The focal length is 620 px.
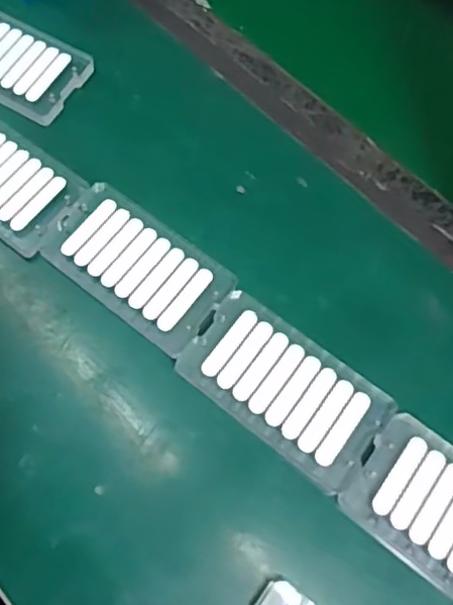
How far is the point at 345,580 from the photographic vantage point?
368 millimetres

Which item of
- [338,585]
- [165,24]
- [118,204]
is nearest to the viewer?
[338,585]

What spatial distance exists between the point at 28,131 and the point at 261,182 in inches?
6.97

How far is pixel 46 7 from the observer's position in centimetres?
49.3

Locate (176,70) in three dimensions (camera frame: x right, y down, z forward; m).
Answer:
(-0.041, -0.185, 0.482)

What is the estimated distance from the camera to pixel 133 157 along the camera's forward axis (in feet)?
1.458

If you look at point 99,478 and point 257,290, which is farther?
point 257,290

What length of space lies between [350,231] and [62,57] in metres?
0.257

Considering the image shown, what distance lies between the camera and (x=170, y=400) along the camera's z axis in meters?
0.385

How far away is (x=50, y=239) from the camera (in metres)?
0.411

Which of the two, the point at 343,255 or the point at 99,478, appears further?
the point at 343,255

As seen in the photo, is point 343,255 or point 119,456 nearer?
point 119,456

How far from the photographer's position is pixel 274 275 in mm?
434

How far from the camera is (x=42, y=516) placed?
0.358 m

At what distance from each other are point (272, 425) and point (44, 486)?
0.141 metres

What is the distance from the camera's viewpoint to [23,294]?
1.313 feet

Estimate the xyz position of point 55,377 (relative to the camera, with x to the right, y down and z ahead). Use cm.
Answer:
(-10.8, 4.7, 38.3)

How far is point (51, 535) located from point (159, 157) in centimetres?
26.5

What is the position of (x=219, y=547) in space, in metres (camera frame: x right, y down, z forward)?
(-0.006, 0.140, 0.367)

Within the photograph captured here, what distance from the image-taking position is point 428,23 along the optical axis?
536 mm

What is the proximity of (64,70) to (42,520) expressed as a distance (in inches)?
12.72

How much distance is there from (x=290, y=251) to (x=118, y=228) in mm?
121

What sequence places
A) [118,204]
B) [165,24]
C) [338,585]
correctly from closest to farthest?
[338,585] → [118,204] → [165,24]
